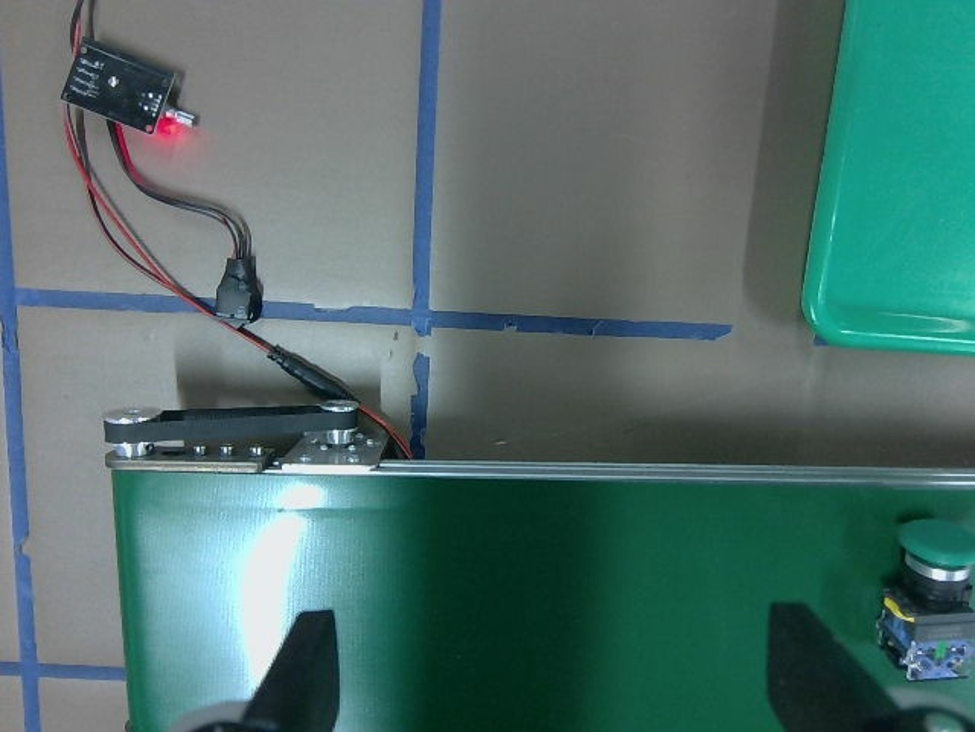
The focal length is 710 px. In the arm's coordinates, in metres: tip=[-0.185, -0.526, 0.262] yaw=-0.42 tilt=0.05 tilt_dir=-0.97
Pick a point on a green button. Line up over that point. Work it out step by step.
Green button: at (939, 542)
Going straight down, the gripper lands at: (497, 403)
Offset right in the picture ≈ 0.219 m
Offset up in the picture ≈ -0.063 m
Picture right, in the arm's axes = (cos(yaw), sin(yaw)) = (cos(-0.42), sin(-0.42)) = (0.913, -0.408)
Picture up, in the arm's axes = (-sin(yaw), cos(yaw)) = (0.408, 0.913)
Move = offset right * picture right + offset up * picture up = 0.219 * (0.913, -0.408) + (-0.063) * (0.408, 0.913) = (0.174, -0.147) m
Target = tip + move = (-0.185, -0.526) + (0.174, -0.147) = (-0.011, -0.673) m
Length of the move = sqrt(0.174^2 + (-0.147)^2) = 0.228 m
Already lined up (within 0.02 m)? 0.228 >= 0.02, so no
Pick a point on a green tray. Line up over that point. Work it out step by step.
Green tray: at (891, 247)
Going straight down, the gripper lands at: (497, 403)
Offset right in the picture ≈ 0.235 m
Offset up in the picture ≈ 0.086 m
Picture right, in the arm's axes = (cos(yaw), sin(yaw)) = (cos(-0.42), sin(-0.42)) = (0.913, -0.408)
Picture up, in the arm's axes = (-sin(yaw), cos(yaw)) = (0.408, 0.913)
Move = offset right * picture right + offset up * picture up = 0.235 * (0.913, -0.408) + 0.086 * (0.408, 0.913) = (0.250, -0.017) m
Target = tip + move = (-0.185, -0.526) + (0.250, -0.017) = (0.065, -0.543) m
Length of the move = sqrt(0.250^2 + (-0.017)^2) = 0.251 m
Already lined up (within 0.02 m)? 0.251 >= 0.02, so no
